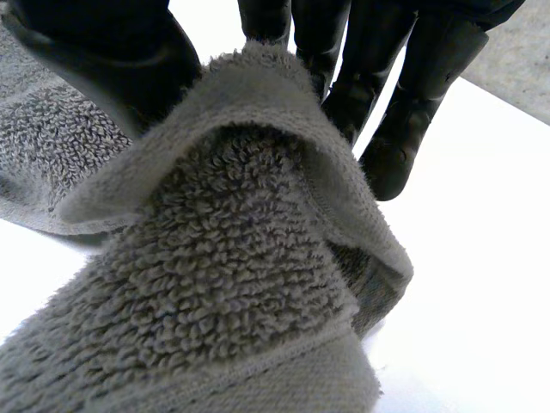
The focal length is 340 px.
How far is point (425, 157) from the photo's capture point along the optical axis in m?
0.353

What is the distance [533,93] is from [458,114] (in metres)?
0.170

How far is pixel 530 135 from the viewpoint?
1.505 ft

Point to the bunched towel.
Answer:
(224, 258)

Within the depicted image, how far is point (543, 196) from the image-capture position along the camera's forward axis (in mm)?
359

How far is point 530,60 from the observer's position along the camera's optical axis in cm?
50.2

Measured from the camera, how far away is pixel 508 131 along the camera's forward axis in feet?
1.486

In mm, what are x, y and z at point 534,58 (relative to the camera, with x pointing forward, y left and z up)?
(499, -391, 215)

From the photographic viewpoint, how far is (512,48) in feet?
1.683

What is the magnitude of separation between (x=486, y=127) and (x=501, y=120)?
5.6cm

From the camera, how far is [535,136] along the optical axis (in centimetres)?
46.1

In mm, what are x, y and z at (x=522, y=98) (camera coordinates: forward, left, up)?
(523, -390, 164)

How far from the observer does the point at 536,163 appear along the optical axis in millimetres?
408
